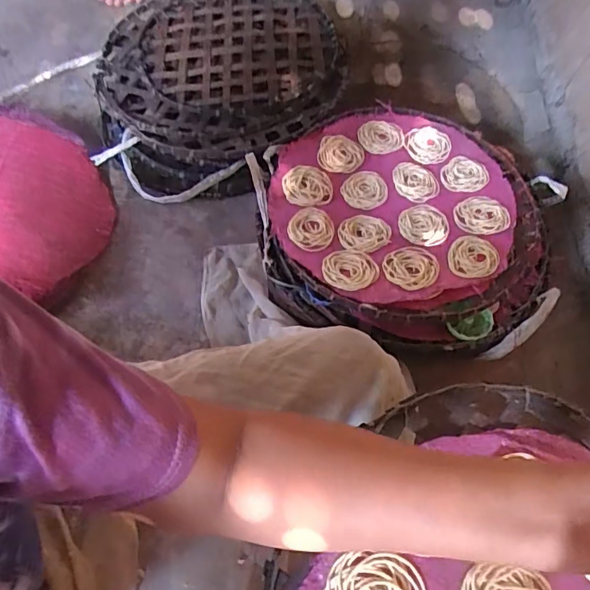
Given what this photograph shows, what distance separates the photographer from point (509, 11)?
120.3 cm

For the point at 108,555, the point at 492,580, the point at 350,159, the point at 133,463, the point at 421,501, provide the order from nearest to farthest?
the point at 133,463 → the point at 421,501 → the point at 492,580 → the point at 108,555 → the point at 350,159

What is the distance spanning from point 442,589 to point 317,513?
14.5 centimetres

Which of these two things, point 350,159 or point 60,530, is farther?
point 350,159

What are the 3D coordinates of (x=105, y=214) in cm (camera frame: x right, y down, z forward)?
(-29.9, -12.6, 78.9)

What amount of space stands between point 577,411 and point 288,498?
29.3cm

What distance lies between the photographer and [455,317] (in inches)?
24.11

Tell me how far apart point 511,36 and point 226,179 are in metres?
0.82

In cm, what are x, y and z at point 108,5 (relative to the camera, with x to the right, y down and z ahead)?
(-36.7, -57.0, 100.0)

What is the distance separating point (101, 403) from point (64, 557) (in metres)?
0.22

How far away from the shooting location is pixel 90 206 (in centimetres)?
78.1

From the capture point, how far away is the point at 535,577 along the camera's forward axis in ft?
1.15

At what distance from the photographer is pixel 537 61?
1.05 m

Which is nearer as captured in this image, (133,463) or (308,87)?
(133,463)

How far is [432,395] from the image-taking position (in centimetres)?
42.1

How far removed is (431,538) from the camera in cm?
27.5

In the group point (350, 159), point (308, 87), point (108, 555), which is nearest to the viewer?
point (108, 555)

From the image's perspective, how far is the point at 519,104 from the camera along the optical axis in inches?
40.05

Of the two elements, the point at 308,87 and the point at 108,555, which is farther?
the point at 308,87

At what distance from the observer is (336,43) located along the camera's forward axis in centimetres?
89.2

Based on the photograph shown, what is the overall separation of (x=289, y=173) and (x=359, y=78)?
0.48m

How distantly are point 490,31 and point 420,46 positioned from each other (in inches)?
8.62

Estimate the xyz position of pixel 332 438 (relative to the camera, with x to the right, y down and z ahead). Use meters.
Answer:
(0.024, 0.091, 0.301)
